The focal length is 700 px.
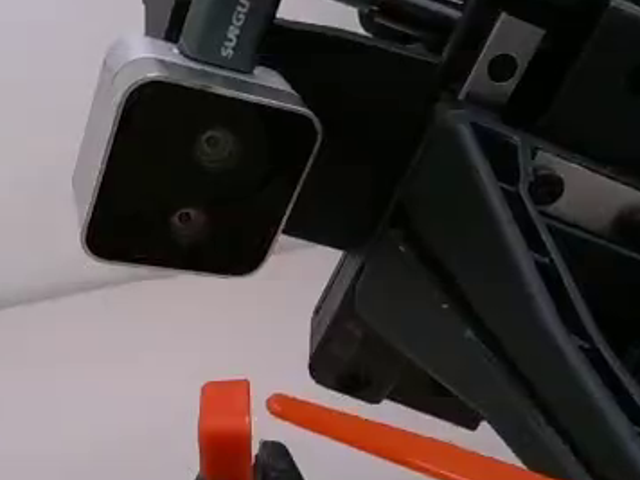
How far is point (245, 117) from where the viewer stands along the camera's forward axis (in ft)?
0.434

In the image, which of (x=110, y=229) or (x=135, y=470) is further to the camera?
(x=135, y=470)

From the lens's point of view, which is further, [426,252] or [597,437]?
[426,252]

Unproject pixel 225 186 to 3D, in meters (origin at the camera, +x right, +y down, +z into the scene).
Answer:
(-0.019, -0.011, 0.138)

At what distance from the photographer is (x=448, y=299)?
0.124m

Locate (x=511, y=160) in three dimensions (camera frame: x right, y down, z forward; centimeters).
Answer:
(3.3, -1.4, 12.8)

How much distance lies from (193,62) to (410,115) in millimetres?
51

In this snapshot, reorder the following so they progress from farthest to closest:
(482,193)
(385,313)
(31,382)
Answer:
(31,382)
(385,313)
(482,193)

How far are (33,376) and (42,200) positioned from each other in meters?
0.231

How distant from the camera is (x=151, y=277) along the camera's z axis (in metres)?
0.954

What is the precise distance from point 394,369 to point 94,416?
2.006 ft

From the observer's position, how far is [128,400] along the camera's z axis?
71.9cm

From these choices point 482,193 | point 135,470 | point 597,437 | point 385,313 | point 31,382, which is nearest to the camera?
point 597,437

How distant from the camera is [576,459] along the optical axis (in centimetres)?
9.7

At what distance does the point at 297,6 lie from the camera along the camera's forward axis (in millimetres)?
851

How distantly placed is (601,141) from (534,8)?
0.098 ft

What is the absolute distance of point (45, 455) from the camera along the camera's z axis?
65.2 centimetres

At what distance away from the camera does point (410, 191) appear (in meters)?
0.139

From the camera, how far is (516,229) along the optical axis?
0.115 metres

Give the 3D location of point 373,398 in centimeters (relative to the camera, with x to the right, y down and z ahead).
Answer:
(1.2, 3.7, 16.6)

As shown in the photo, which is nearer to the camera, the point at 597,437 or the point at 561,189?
the point at 597,437

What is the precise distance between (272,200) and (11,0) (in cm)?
74.8

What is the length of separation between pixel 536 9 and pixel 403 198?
0.149ft
